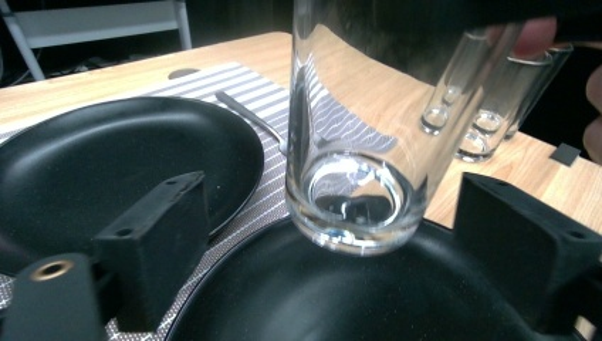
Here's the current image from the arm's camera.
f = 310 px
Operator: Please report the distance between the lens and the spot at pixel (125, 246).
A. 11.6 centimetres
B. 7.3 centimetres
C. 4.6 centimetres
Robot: B
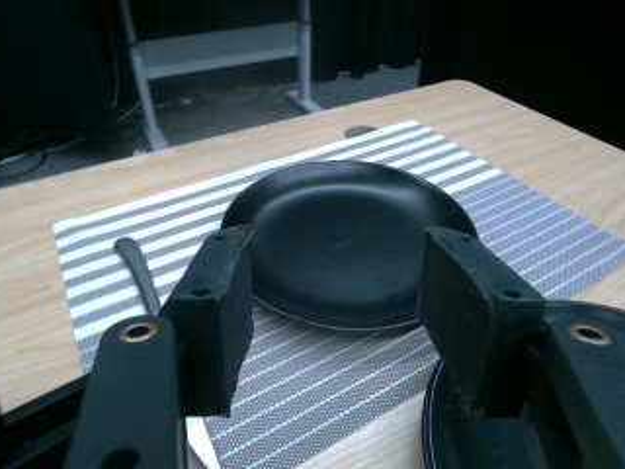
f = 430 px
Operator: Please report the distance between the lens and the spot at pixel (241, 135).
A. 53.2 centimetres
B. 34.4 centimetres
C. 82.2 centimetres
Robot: A
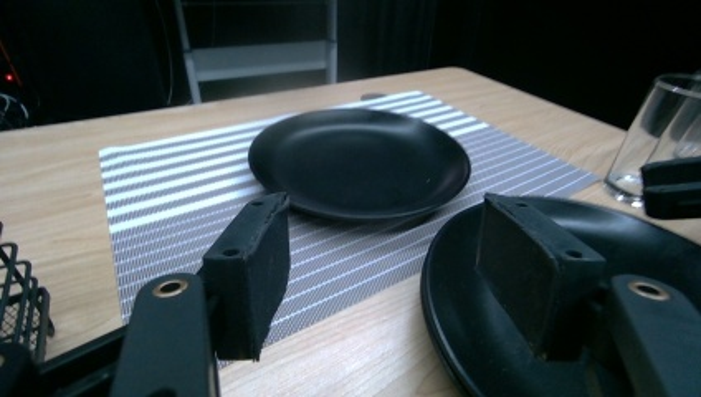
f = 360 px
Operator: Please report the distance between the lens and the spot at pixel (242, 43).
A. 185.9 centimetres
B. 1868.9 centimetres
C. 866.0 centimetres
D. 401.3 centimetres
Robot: A
